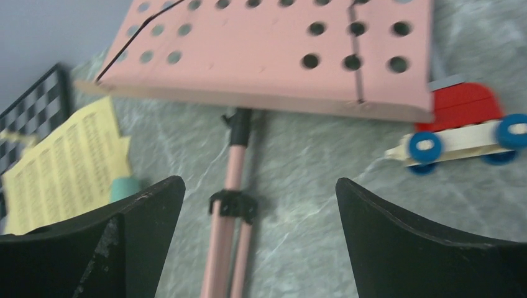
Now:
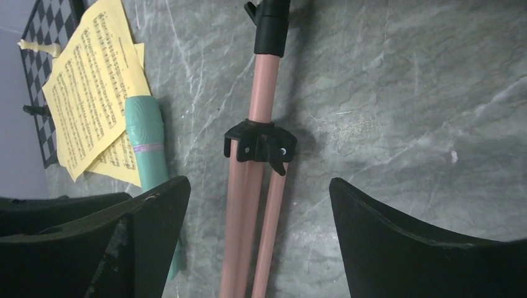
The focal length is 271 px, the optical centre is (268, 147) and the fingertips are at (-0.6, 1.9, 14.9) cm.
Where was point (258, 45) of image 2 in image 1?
[233, 139]
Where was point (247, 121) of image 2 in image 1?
[224, 190]
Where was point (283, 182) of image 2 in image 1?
[249, 233]
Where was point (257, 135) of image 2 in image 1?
[232, 198]
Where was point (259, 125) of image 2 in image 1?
[232, 192]
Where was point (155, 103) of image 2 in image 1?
[137, 183]
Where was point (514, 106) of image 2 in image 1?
[376, 173]
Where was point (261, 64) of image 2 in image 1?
[234, 151]
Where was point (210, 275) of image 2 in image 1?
out of view
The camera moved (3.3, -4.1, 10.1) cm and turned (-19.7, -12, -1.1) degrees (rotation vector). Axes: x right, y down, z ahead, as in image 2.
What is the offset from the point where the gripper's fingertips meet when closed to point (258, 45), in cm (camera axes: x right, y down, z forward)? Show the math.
Same point in image 1: (233, 139)
Lens distortion: small
Corrected for the turn = (233, 139) rotated by (19.7, 12, 1.1) degrees = (291, 41)
Disparity in x = 291 - 258 = 33 px
Pixels from centre = 291 - 268 = 23 px
Depth = (focal length × move right - pixels from centre × move ahead) / disparity = (271 × 3.3 - 23 × 10.1) / 33 = (894.3 - 232.3) / 33 = 662 / 33 = 20.1 cm
Right of the camera = (x - centre x) × depth / focal length = (258 - 268) × 20.1 / 271 = -0.7 cm
Down from the camera = (y - centre y) × depth / focal length = (45 - 147) × 20.1 / 271 = -7.6 cm
Offset = (right, down, depth) - fingertips = (-0.7, -7.6, 20.1) - (-0.6, 1.9, 14.9) = (-0.1, -9.5, 5.2) cm
If I closed now, would that point be between the fingertips? no
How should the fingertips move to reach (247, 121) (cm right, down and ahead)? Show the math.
Same point in image 1: (224, 190)
Lens distortion: small
Corrected for the turn = (224, 190) rotated by (19.7, 12, 1.1) degrees = (282, 95)
Disparity in x = 282 - 247 = 35 px
Pixels from centre = 282 - 268 = 14 px
Depth = (focal length × move right - pixels from centre × move ahead) / disparity = (271 × 3.3 - 14 × 10.1) / 35 = (894.3 - 141.4) / 35 = 752.9 / 35 = 21.5 cm
Right of the camera = (x - centre x) × depth / focal length = (247 - 268) × 21.5 / 271 = -1.7 cm
Down from the camera = (y - centre y) × depth / focal length = (121 - 147) × 21.5 / 271 = -2.1 cm
Offset = (right, down, depth) - fingertips = (-1.7, -2.1, 21.5) - (-0.6, 1.9, 14.9) = (-1.1, -4.0, 6.6) cm
If I closed now, would that point be between the fingertips? no
